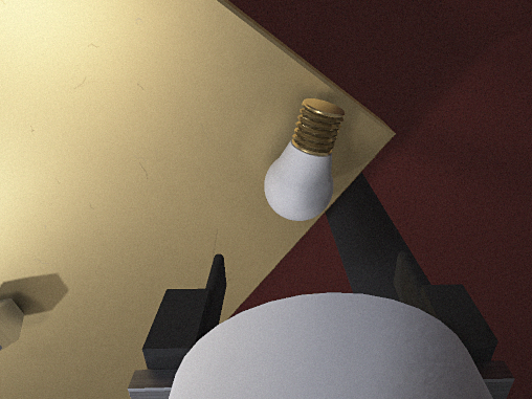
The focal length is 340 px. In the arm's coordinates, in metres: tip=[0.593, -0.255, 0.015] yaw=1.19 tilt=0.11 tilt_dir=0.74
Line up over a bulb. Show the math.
Bulb: at (306, 163)
Spot straight below the gripper: (290, 182)
Offset right in the image ≈ 0.009 m
Offset up in the image ≈ 0.010 m
Image right, in the arm's axes = (cos(yaw), sin(yaw)) = (cos(1.19), sin(1.19)) = (0.372, 0.928)
Image up, in the arm's axes = (-sin(yaw), cos(yaw)) = (-0.928, 0.372)
Move = offset right × image right + offset up × image up = 0.009 × (0.372, 0.928) + 0.010 × (-0.928, 0.372) = (-0.006, 0.012) m
New position = tip + move = (0.593, -0.255) + (-0.006, 0.012) = (0.587, -0.243) m
Length of the move = √((-0.006)² + 0.012²) = 0.013 m
Lined up to begin with (within 0.02 m)? 0.013 < 0.02, so yes
